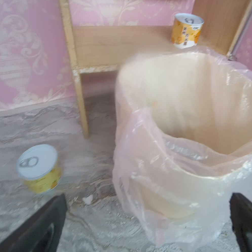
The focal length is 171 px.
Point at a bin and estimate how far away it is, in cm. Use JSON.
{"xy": [196, 174], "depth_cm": 15.2}
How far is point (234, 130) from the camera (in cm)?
30.4
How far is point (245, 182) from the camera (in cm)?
16.0
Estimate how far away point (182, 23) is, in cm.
41.6
